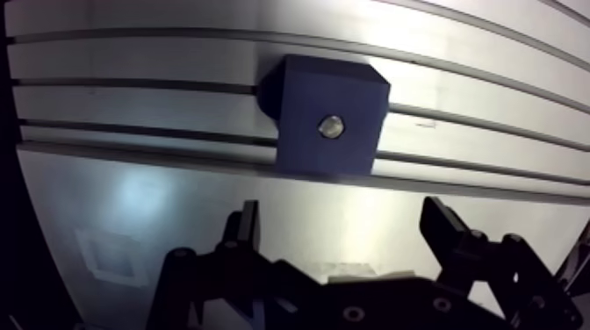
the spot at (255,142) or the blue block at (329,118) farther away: The spot at (255,142)
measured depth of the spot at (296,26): 0.265 m
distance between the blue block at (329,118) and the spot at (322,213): 0.141 m
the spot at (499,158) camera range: 0.318 m
